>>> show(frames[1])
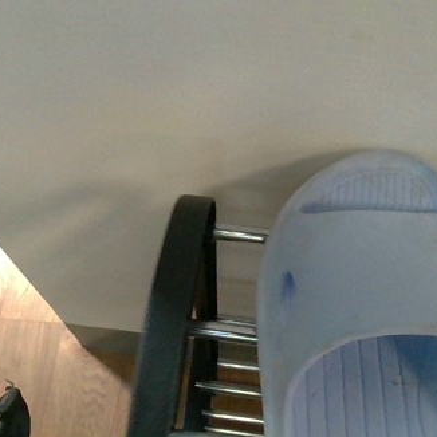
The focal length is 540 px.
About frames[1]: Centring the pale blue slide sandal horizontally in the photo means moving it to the left.
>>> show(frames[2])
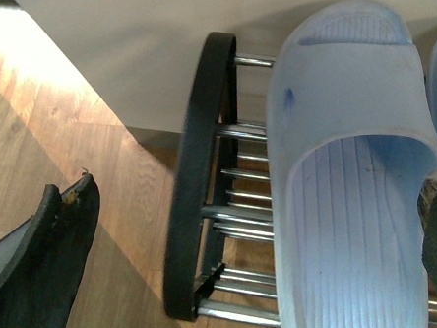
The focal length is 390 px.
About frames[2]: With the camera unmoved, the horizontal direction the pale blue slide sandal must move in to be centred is left.
